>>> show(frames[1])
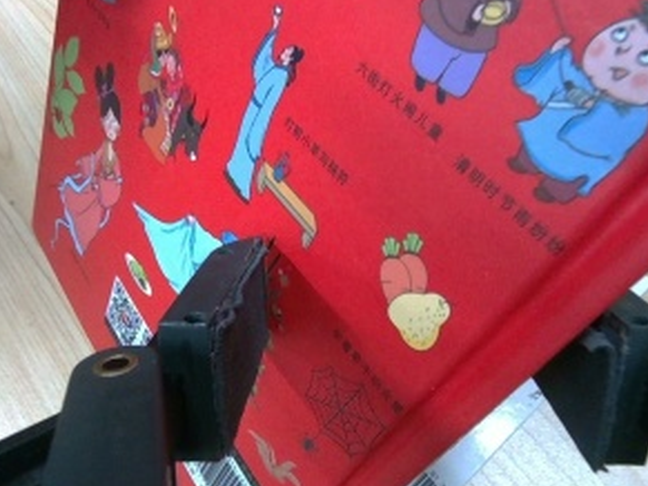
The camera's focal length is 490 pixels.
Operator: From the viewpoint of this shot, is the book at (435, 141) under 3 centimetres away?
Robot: no
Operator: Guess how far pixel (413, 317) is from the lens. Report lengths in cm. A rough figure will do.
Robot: 7
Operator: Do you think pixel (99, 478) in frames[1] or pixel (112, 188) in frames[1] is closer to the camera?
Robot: pixel (99, 478) in frames[1]
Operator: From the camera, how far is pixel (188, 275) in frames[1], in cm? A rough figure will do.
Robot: 12
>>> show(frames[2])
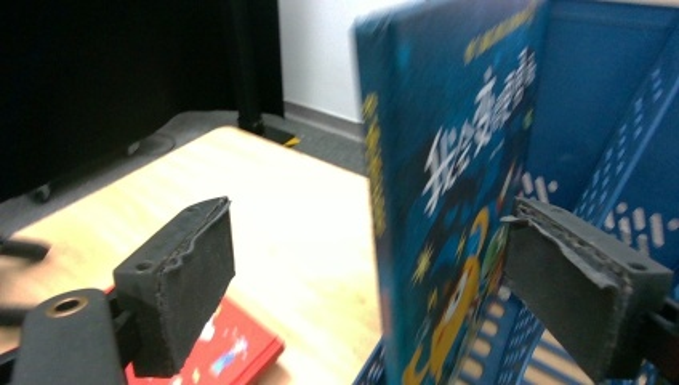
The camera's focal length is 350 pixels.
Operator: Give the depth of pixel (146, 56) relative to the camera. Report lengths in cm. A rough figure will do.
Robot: 143
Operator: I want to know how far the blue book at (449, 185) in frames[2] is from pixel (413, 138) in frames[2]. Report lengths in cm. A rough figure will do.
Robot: 5
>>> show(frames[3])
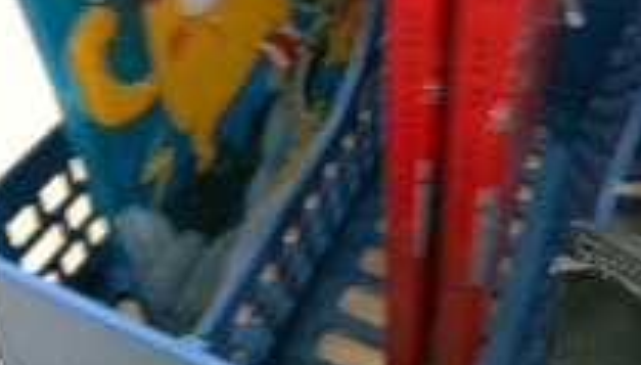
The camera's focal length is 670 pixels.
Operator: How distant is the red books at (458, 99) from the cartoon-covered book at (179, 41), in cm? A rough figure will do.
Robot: 9
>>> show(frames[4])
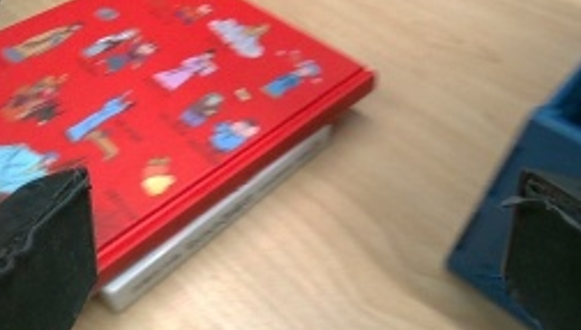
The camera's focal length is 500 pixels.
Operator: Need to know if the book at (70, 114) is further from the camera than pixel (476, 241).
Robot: yes
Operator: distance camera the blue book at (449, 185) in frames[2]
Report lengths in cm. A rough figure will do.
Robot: 15
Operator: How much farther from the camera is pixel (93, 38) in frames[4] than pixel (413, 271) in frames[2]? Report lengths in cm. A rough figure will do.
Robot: 12
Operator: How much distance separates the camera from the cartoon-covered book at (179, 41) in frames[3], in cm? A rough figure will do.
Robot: 21
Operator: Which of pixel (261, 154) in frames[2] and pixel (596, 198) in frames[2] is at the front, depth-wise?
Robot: pixel (596, 198) in frames[2]
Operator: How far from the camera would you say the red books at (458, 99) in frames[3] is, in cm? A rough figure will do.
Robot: 16
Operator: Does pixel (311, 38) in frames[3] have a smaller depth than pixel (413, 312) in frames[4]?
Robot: no
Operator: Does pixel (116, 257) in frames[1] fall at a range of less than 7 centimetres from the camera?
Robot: no
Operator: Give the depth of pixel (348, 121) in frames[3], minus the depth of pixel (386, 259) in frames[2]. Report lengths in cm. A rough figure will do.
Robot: 11
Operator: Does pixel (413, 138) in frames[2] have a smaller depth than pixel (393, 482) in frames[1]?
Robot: no
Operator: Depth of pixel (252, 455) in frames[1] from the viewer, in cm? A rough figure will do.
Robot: 11
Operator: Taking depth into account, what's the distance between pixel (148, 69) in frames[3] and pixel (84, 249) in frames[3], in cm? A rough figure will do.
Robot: 9
